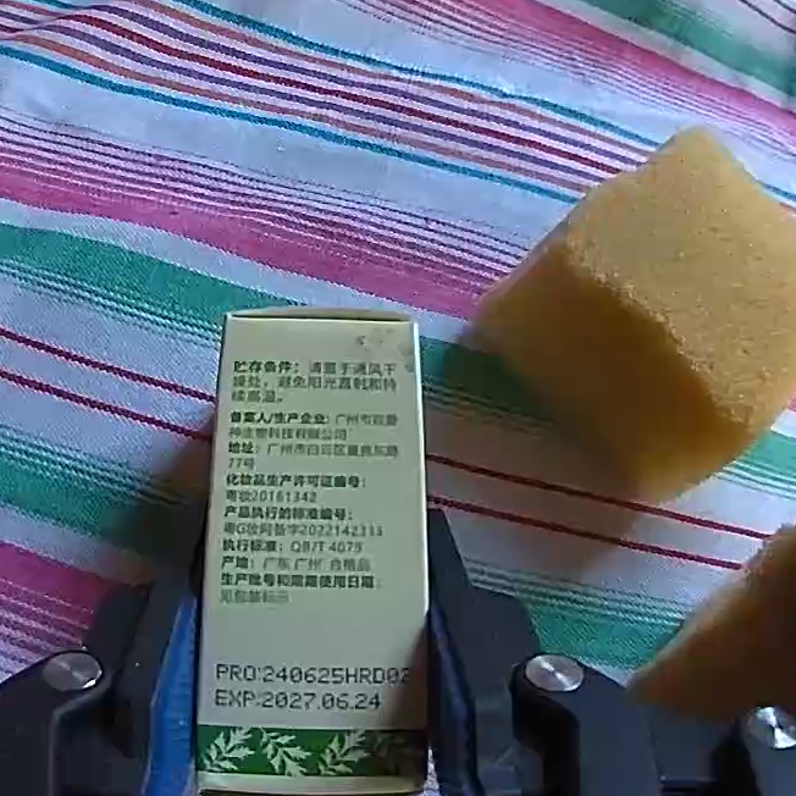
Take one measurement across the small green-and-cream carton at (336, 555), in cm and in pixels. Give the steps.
True span: about 3.0 cm
Opposite edges: (204, 552), (425, 558)
Apparent span = sqrt((425 - 204)^2 + (558 - 552)^2) = 221 px
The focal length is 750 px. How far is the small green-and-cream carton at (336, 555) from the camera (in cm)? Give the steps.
Distance from the camera = focal length * true span / apparent span = 750 * 3.0 / 221 = 10.2 cm
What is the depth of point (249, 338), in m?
0.113
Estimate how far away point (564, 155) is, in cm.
17.7
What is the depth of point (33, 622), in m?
0.115
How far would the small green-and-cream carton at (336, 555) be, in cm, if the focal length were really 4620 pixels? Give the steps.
Distance from the camera = focal length * true span / apparent span = 4620 * 3.0 / 221 = 62.7 cm
